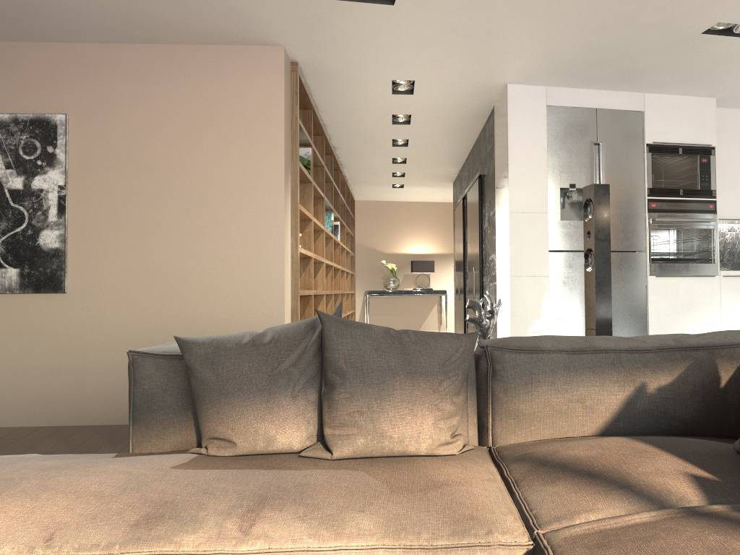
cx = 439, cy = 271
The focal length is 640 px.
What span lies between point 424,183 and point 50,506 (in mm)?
8643

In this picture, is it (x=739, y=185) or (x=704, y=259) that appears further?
(x=739, y=185)

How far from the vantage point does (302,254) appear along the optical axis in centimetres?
505

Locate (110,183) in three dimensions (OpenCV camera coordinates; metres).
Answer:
(-2.16, -0.58, 4.17)

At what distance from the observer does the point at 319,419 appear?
5.57 feet

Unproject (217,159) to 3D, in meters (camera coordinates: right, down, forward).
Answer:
(-1.47, -0.74, 4.22)

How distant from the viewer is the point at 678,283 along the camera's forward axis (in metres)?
5.37

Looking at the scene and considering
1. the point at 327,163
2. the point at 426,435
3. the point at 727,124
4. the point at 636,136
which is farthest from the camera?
the point at 327,163

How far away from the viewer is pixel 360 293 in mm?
11421

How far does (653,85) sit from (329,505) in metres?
4.77

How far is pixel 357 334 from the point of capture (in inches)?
67.1

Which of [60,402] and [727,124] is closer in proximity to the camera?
[60,402]

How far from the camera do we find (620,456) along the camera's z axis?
154 cm

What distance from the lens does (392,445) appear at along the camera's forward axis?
1.62 m

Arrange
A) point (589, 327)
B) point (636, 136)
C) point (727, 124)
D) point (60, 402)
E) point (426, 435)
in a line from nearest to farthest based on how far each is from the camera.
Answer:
point (426, 435) → point (589, 327) → point (60, 402) → point (636, 136) → point (727, 124)

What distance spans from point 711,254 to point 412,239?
22.4 ft

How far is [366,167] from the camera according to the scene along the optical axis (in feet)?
27.7

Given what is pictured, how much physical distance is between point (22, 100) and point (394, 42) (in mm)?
2453

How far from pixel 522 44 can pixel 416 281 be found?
7.37 m

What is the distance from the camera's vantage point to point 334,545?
1173mm

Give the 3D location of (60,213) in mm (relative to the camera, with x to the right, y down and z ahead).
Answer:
(-2454, -373, 4110)

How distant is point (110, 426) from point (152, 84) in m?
2.24
